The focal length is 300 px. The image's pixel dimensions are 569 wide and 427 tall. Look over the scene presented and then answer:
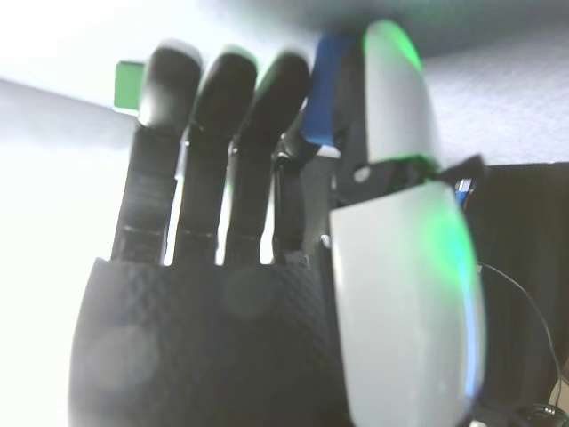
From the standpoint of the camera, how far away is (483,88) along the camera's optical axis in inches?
5.50

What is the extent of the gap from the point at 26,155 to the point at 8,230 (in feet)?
0.383

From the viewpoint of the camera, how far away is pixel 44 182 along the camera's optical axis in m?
0.463

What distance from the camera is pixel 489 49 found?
0.342ft

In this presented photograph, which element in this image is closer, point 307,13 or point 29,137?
point 307,13

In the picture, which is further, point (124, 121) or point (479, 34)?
point (124, 121)

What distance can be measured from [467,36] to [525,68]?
0.122ft

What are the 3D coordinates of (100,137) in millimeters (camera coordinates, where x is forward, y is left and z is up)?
(538, 358, 180)

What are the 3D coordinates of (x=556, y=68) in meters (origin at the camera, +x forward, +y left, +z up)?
(0.109, -0.101, 0.064)

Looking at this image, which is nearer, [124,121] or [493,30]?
[493,30]

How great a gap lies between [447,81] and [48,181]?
22.60 inches

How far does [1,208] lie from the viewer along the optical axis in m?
0.414

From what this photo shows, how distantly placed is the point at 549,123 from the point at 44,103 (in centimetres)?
59.3

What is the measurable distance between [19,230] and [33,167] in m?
0.100

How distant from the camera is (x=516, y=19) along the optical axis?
0.085m

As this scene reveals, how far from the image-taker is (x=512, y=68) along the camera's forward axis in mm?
115

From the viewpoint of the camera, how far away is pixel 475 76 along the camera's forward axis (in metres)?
0.129

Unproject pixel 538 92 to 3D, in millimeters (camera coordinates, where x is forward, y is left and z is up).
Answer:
(133, -114, 67)

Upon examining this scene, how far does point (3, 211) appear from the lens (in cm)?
41.7

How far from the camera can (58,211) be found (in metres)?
0.494

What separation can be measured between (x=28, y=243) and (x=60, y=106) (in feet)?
0.729
